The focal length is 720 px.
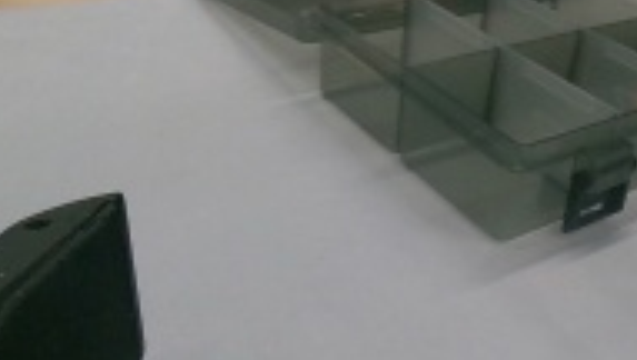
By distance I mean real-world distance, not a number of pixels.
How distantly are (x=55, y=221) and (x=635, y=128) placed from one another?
21.2 centimetres

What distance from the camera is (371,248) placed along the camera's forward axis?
244 mm

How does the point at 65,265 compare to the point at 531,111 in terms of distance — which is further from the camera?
the point at 531,111

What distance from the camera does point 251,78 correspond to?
13.51 inches

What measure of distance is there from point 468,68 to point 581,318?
0.364 feet

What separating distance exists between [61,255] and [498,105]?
239 mm

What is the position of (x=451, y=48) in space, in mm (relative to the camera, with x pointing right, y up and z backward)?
(58, 57, -311)

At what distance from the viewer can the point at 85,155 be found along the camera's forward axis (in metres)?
0.286

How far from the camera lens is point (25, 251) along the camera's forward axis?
79 mm

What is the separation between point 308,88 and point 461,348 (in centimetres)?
16.6

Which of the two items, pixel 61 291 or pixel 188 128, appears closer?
pixel 61 291

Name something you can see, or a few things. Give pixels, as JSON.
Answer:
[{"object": "box", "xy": [561, 71]}]

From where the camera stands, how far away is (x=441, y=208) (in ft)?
0.860

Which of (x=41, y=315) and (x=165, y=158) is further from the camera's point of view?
(x=165, y=158)

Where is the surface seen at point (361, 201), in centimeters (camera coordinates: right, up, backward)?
(1.7, -0.8, -26.5)

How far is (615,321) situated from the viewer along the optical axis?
8.46 inches

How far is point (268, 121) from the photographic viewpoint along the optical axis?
1.021 feet

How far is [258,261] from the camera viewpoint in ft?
0.777
